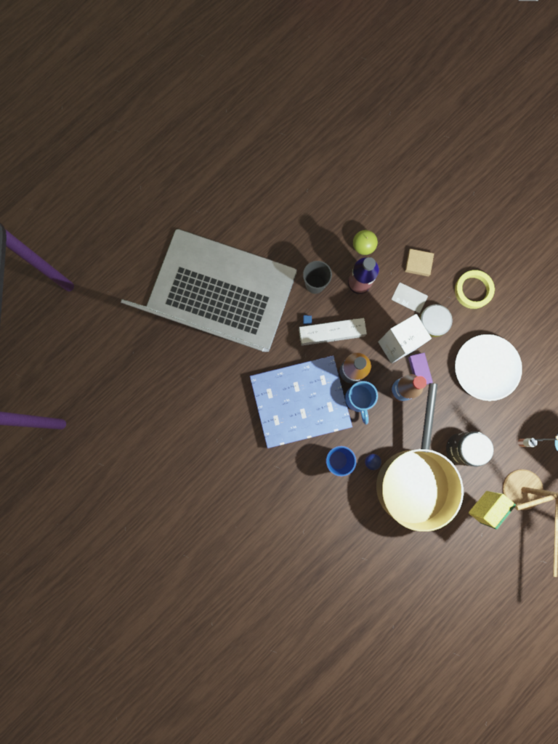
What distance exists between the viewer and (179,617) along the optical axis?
158.0 cm

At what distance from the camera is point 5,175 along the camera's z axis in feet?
5.645

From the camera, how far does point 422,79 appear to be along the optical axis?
1761 mm

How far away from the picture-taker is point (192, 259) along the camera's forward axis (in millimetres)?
1682

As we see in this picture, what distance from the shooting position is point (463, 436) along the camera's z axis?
5.016 feet

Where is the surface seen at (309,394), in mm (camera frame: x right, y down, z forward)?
(82, 59, 1623)

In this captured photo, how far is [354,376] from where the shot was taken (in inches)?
59.89

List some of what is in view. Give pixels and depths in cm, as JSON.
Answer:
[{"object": "box", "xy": [419, 262], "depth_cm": 167.4}, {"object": "bowl", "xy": [488, 368], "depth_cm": 165.8}]

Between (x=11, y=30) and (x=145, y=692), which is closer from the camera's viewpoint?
(x=145, y=692)

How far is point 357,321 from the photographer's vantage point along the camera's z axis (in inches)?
64.41

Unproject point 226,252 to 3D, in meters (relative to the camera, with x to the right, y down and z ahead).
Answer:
(-0.146, -0.331, 1.685)

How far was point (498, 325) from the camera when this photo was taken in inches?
65.99

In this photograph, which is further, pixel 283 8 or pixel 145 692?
pixel 283 8

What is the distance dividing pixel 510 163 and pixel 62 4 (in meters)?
1.383

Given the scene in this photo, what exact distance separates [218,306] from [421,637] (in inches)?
40.27

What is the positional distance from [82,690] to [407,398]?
43.93 inches

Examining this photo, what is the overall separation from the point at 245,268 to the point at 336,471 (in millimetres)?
603
